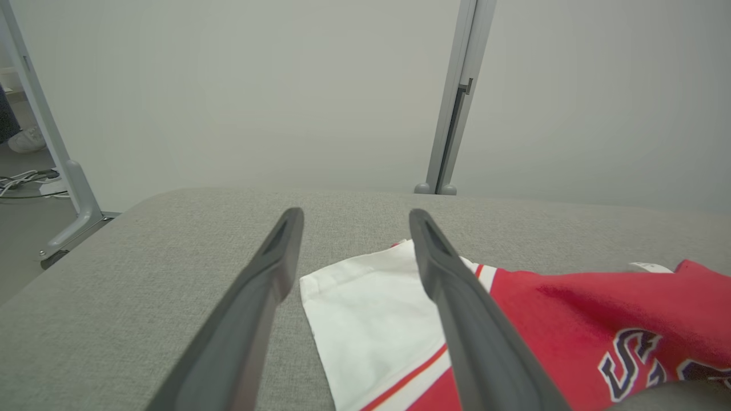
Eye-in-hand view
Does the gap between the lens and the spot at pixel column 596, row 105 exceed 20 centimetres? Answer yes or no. yes
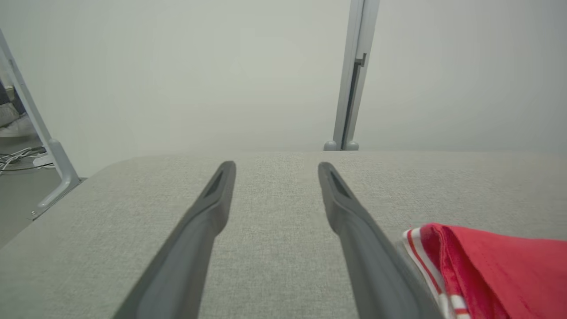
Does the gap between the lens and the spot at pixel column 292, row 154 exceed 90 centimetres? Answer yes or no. no
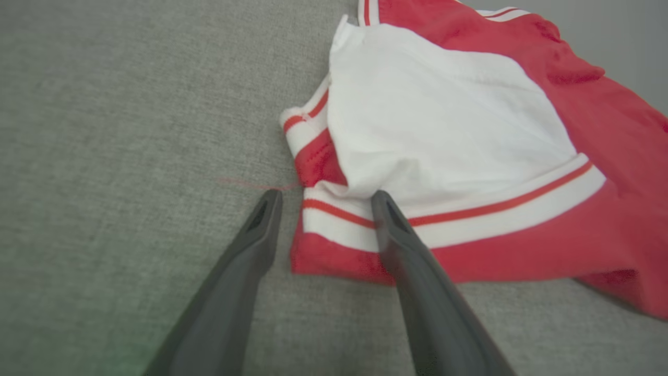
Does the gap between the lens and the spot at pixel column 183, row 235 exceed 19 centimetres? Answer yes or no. no
